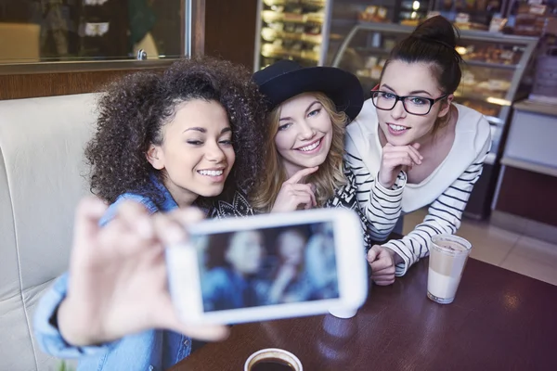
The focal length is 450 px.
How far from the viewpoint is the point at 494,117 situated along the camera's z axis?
2.98 meters

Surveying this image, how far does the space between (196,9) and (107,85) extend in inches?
18.4

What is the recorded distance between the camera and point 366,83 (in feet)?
11.6

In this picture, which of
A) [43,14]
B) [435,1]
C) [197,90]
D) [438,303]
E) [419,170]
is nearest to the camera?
[197,90]

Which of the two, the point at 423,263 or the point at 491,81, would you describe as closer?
the point at 423,263

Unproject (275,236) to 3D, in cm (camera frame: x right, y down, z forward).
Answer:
(0, 4, 34)

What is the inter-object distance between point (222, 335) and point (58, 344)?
15 centimetres

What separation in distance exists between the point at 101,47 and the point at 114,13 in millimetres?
193

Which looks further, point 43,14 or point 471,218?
point 471,218

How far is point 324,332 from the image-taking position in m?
0.82

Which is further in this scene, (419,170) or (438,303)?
(419,170)

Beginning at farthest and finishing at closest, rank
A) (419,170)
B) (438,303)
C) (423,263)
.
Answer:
(419,170) → (423,263) → (438,303)

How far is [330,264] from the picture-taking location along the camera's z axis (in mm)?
362

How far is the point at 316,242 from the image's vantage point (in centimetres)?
36

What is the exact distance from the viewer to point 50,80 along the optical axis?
44.6 inches

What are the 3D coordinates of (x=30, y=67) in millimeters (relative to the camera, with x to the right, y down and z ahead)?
(-613, -292, 1105)

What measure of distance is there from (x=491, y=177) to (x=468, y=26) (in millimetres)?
1193

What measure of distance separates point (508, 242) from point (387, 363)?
246 cm

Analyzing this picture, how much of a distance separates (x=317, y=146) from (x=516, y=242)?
2322mm

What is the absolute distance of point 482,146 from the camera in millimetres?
1316

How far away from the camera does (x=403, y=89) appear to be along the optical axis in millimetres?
1156

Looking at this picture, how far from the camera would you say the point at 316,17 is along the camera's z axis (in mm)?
3768

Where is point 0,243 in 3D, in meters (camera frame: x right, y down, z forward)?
(-0.57, 0.12, 0.91)
